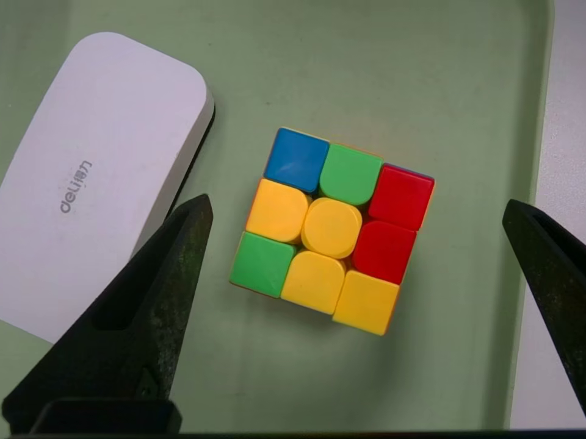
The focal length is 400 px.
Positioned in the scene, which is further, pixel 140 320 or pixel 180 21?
pixel 180 21

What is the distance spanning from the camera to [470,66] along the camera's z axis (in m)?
0.18

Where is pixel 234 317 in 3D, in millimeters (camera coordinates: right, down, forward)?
(-27, 46, 189)

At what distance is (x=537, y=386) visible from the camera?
17.3 cm

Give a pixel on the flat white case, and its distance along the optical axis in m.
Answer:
(86, 182), 0.165 m

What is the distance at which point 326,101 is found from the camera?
185mm

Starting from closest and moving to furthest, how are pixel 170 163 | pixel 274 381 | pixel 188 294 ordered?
pixel 188 294 < pixel 170 163 < pixel 274 381

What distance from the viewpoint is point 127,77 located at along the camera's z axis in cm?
16.8

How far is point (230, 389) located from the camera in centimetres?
18.9

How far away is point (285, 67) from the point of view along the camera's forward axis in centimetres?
18.8

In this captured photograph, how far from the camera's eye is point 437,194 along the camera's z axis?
0.18 m

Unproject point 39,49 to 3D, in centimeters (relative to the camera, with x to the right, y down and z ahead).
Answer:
(-12.2, -8.2, 20.2)

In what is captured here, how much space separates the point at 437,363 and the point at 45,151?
192mm

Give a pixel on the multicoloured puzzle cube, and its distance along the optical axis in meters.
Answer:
(332, 229), 0.128 meters

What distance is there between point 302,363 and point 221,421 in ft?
0.16

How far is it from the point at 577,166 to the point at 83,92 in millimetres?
220

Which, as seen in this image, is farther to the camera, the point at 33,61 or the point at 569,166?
the point at 33,61

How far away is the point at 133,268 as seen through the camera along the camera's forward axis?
0.299ft

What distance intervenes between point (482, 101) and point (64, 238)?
191 millimetres
